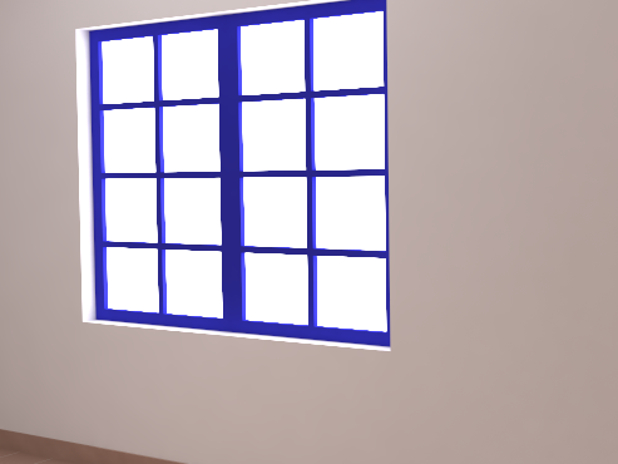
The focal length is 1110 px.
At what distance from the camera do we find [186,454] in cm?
511

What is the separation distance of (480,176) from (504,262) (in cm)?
34

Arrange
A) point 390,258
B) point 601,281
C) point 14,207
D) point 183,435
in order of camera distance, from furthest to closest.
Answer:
1. point 14,207
2. point 183,435
3. point 390,258
4. point 601,281

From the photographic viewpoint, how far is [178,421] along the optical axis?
5121 millimetres

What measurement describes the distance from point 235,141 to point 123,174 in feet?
2.28

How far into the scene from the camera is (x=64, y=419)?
5.53 metres

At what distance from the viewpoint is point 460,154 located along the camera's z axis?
428cm

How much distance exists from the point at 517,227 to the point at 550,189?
19 cm

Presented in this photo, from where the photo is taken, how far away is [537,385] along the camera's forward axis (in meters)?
4.16

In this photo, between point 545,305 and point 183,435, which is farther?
point 183,435

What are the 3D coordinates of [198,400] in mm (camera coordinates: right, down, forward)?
(-503, 767, 5050)

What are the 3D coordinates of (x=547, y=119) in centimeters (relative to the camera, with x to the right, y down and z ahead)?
(86, -41, 408)

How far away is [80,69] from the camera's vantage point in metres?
5.38

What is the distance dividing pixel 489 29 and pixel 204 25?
1434 millimetres

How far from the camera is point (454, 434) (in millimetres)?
4360

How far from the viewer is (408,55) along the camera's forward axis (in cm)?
437

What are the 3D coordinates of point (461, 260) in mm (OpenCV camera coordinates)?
(583, 108, 4299)

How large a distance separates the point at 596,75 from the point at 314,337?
1635 mm

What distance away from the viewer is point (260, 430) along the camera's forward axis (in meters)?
4.87

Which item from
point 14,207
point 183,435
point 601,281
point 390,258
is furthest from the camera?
point 14,207

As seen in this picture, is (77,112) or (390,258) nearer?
(390,258)

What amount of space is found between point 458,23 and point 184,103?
1446 millimetres
